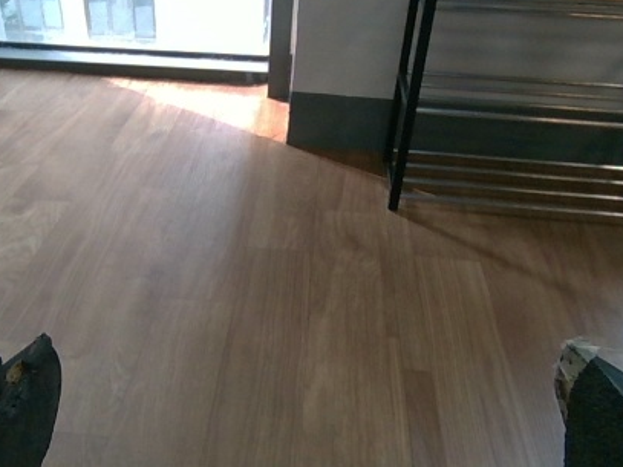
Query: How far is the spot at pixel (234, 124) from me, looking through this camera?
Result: 131.0cm
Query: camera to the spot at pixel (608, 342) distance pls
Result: 83.3cm
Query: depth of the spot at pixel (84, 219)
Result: 97.6cm
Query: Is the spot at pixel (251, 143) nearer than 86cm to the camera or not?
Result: no
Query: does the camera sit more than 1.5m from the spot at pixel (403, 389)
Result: no
